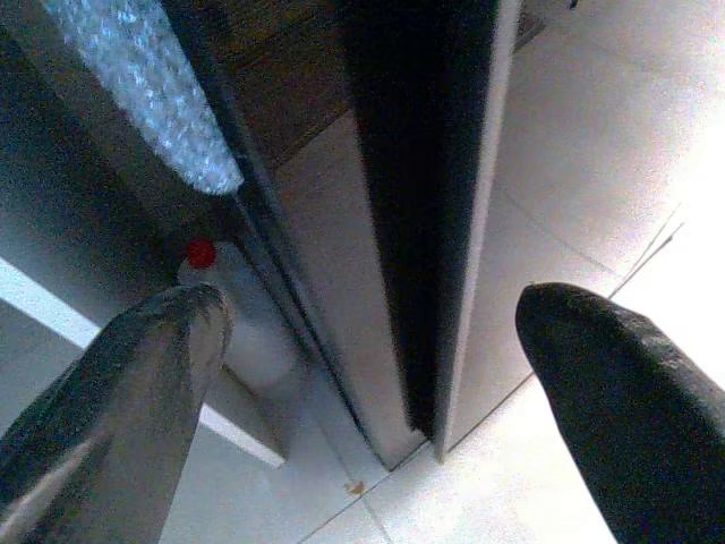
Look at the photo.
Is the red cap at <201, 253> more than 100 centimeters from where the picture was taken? no
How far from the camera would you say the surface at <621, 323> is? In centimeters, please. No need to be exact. 7 centimeters
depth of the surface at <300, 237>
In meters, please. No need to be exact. 0.20 meters
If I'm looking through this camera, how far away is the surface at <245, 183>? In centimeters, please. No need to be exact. 20 centimeters
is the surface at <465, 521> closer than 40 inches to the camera yes
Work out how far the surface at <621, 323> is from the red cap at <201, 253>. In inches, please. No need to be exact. 21 inches
